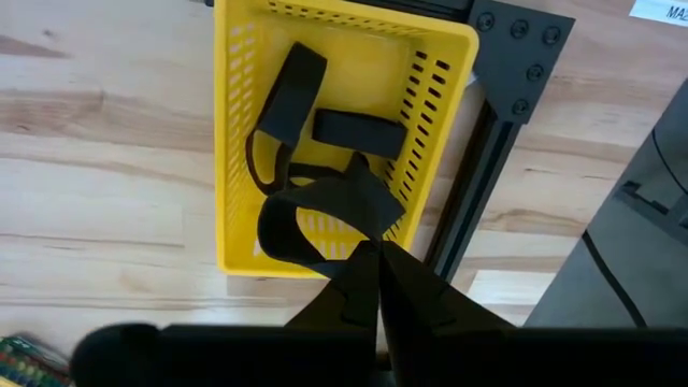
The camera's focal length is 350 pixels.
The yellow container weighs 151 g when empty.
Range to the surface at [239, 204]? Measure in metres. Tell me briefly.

Around 0.217 m.

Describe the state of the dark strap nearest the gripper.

It is curled into a loose loop.

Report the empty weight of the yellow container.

151 g

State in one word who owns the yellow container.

Unknown

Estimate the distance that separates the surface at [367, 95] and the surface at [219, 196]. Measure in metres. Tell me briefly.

Somewhere around 0.107 m.

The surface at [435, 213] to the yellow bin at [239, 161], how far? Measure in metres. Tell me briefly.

Approximately 0.157 m.

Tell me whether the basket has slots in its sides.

Yes, it does.

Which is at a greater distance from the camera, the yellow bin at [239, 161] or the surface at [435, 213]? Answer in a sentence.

I'd go with the surface at [435, 213].

